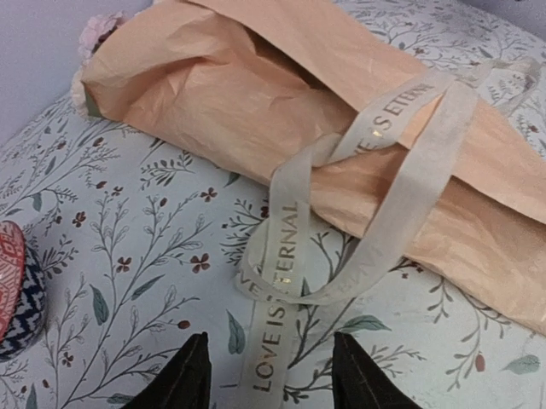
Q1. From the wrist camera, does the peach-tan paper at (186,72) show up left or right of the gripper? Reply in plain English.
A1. With the gripper as reference, the peach-tan paper at (186,72) sits to the left.

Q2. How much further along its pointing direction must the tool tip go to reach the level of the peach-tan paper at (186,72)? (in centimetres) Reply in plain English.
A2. The approach-axis offset between the TCP and the peach-tan paper at (186,72) is 17.7 cm.

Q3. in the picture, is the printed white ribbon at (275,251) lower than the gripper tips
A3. No.

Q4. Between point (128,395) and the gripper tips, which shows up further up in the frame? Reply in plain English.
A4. The gripper tips are further up in the frame.

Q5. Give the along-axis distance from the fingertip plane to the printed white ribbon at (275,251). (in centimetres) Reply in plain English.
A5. Only counting the approach direction, the printed white ribbon at (275,251) is forward of the fingertip plane by 7.5 cm.

